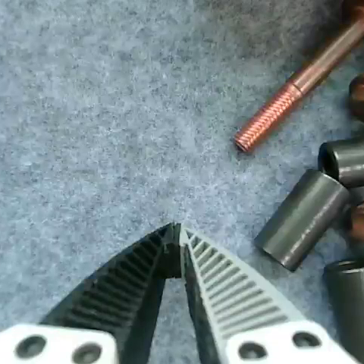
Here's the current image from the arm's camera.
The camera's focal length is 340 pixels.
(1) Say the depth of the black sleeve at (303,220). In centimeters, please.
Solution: 11.1 cm
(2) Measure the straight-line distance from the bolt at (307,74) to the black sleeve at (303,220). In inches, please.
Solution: 1.9 in
